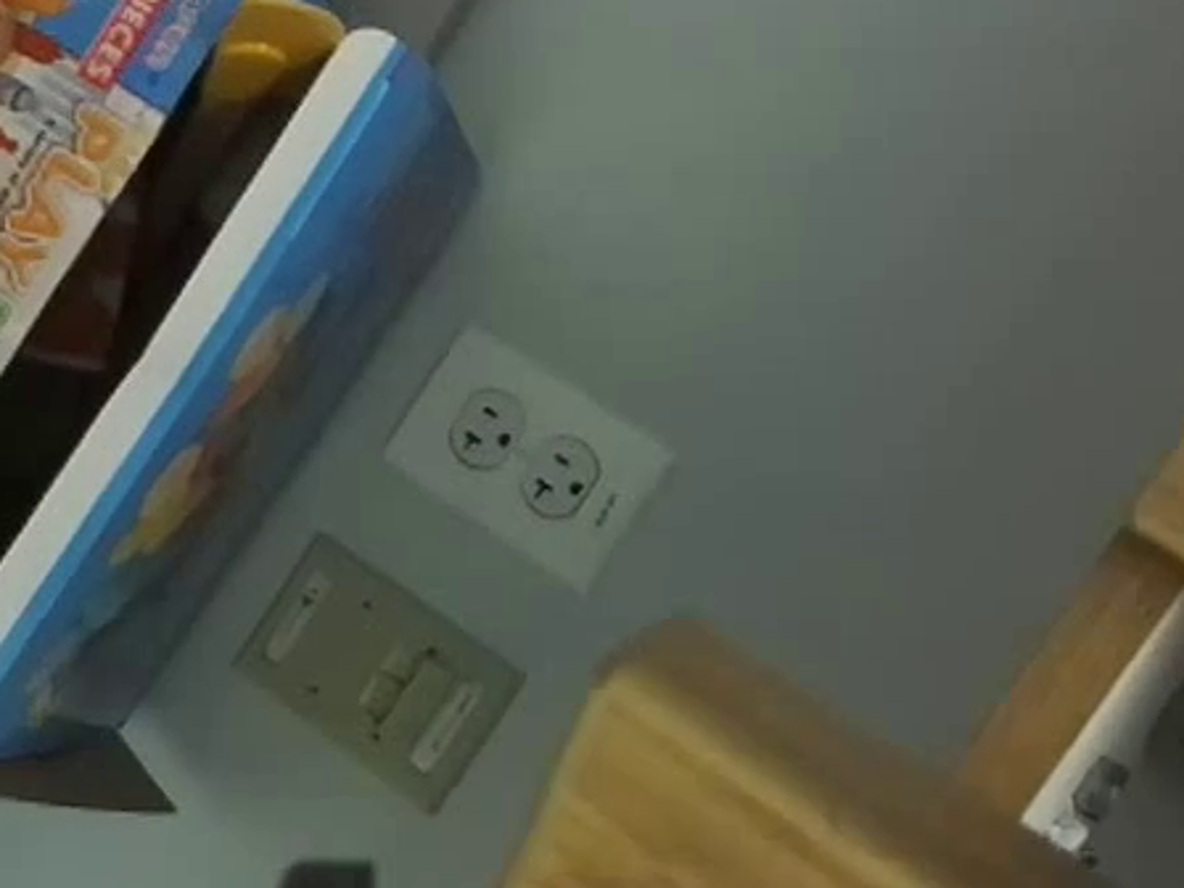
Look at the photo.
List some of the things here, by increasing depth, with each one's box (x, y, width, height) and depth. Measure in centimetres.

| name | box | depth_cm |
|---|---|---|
| white electrical outlet | [386, 328, 285, 261] | 82.9 |
| beige wall plate | [235, 536, 288, 275] | 83.3 |

